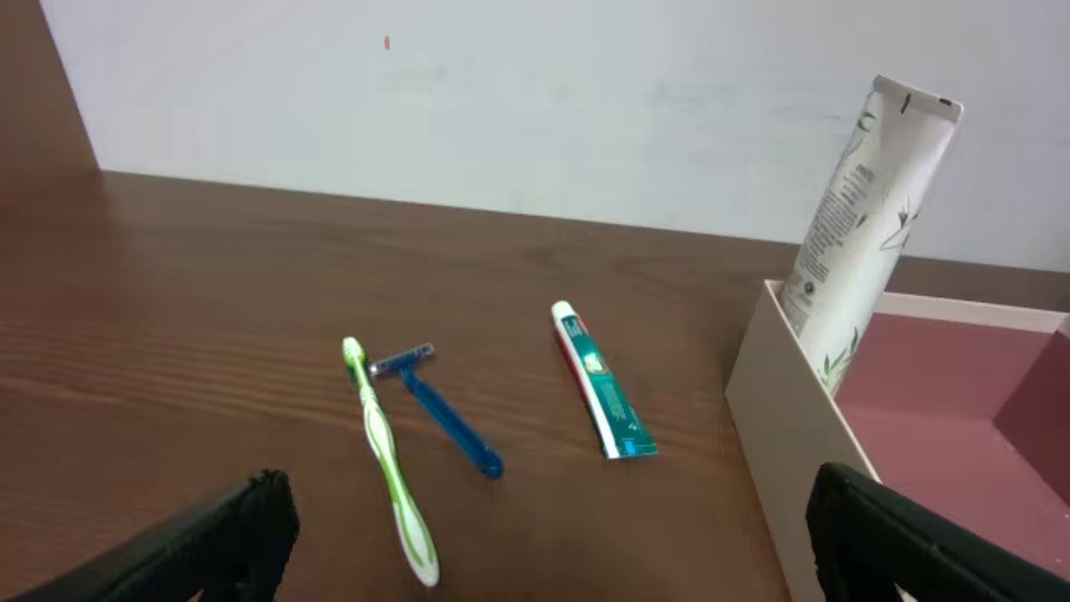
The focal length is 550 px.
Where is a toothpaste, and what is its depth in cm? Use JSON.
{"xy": [619, 425], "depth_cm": 32.8}
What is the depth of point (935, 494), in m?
0.315
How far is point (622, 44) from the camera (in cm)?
51.8
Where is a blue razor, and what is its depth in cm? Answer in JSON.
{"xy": [398, 365], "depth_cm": 36.8}
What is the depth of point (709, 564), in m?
0.266
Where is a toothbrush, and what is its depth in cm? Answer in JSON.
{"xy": [413, 535], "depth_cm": 25.4}
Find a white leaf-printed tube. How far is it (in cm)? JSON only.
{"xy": [908, 119], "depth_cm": 24.1}
